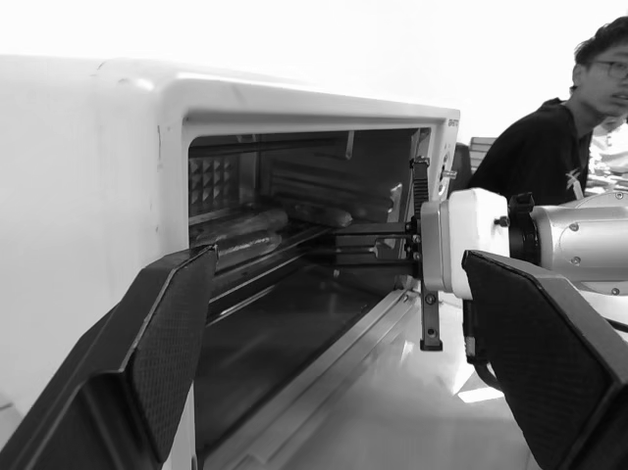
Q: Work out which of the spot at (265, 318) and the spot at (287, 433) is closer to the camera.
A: The spot at (287, 433).
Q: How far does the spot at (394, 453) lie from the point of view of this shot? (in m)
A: 0.238 m.
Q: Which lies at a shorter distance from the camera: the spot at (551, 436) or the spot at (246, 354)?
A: The spot at (551, 436).
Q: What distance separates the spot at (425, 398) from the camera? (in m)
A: 0.282 m.
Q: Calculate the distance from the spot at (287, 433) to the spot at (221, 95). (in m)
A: 0.188 m.
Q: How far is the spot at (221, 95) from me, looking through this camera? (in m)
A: 0.111 m.
